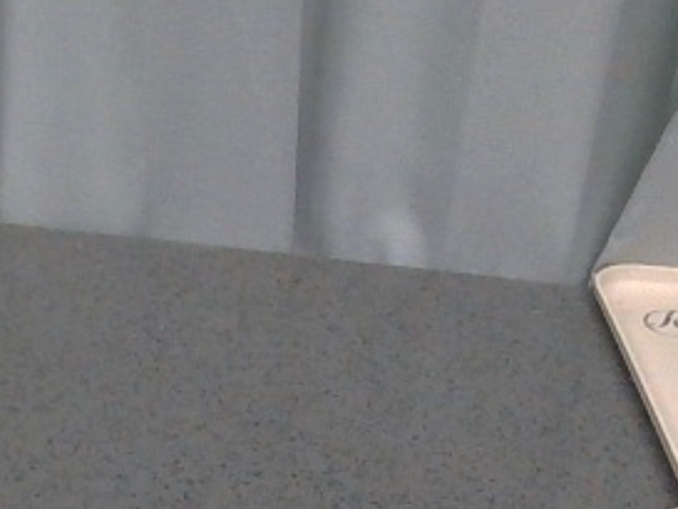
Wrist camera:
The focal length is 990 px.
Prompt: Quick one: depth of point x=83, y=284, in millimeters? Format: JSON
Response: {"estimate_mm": 631}

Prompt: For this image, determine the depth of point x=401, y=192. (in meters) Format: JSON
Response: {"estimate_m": 0.667}

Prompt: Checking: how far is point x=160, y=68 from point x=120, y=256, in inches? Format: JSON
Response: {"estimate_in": 5.0}

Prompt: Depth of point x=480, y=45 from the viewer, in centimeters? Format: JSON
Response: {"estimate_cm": 61.9}

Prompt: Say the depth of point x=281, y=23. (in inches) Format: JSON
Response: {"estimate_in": 24.4}

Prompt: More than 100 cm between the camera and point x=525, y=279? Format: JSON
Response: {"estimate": false}

